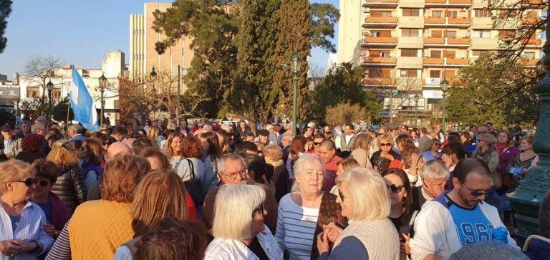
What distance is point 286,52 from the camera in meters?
35.1

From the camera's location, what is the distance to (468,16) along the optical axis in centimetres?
6694

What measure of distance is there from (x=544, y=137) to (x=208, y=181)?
4.33 m

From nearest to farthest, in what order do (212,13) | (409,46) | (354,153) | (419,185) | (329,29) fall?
(419,185) < (354,153) < (212,13) < (329,29) < (409,46)

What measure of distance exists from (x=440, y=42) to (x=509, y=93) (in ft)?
170

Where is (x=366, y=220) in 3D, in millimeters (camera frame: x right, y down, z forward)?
(605, 597, 3342)

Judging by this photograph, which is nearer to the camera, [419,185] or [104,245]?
[104,245]

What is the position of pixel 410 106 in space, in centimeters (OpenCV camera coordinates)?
(1705, -297, 6341)

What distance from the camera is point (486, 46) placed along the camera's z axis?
6581cm

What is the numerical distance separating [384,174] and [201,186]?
2.49m

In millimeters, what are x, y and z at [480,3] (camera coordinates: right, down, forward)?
(26349, -16278, 64812)

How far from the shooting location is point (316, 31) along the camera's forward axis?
45406 millimetres

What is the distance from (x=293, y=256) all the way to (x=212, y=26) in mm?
33354

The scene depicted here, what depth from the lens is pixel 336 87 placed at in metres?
46.9

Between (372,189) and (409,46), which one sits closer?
(372,189)

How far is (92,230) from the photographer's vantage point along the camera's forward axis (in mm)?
3459

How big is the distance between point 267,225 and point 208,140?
140 inches

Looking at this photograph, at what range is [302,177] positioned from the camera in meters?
4.61

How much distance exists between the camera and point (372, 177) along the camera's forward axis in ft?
11.5

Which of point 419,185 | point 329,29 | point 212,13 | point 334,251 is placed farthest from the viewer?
point 329,29

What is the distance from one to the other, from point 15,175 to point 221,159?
77.2 inches

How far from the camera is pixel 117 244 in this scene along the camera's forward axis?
3467mm

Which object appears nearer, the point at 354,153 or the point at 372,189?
the point at 372,189
